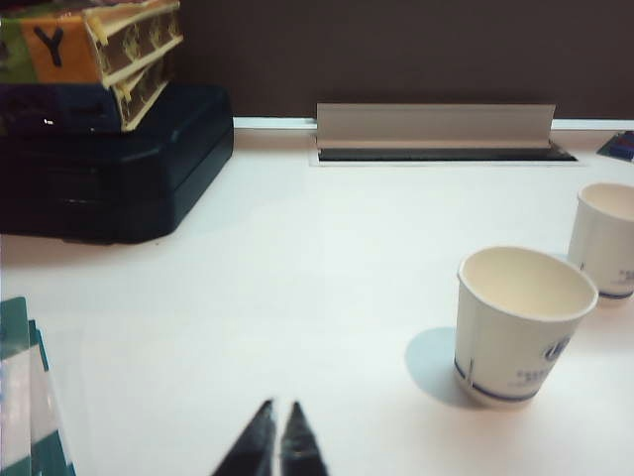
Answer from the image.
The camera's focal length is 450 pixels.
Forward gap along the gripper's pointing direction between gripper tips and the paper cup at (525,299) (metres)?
Looks like 0.180 m.
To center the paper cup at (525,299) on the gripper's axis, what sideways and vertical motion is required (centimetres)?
You'd move 14.0 cm right and 10.2 cm down.
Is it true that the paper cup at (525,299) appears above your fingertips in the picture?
Yes.
